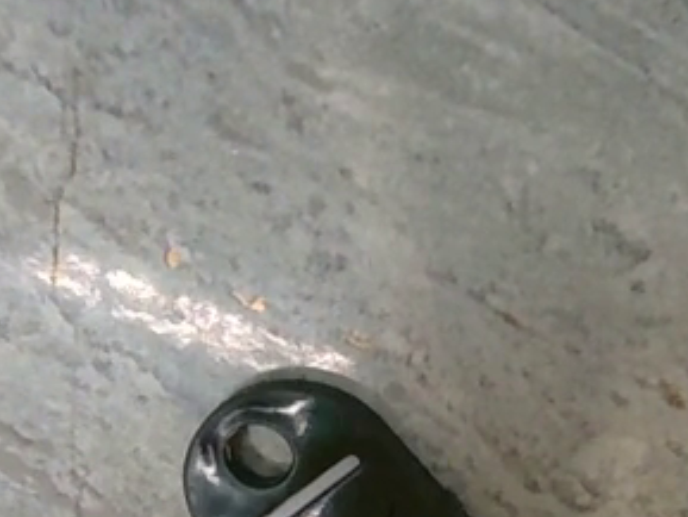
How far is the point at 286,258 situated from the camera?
0.086m

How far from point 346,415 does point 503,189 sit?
0.026 m

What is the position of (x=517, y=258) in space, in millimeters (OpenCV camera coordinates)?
(15, 0, 80)

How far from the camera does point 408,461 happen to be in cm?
8.6

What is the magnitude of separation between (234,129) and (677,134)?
0.123 feet

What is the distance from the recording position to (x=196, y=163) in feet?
0.281

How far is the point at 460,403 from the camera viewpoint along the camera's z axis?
0.278 ft

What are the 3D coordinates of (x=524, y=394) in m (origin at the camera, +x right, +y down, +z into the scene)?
(0.016, 0.012, 0.083)

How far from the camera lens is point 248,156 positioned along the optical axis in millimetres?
84

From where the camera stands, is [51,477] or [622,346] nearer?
[622,346]

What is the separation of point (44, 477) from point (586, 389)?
57 mm

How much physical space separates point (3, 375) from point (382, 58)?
5.0cm

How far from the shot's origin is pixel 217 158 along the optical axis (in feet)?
0.279

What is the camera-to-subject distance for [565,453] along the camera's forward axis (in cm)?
8.3

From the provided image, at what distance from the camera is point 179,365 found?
9.2 centimetres

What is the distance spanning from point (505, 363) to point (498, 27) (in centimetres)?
2.9

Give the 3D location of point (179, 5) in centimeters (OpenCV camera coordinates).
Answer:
(-1.3, -2.1, 8.2)

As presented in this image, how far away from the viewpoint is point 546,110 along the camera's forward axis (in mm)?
76

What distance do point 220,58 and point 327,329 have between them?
0.025 meters
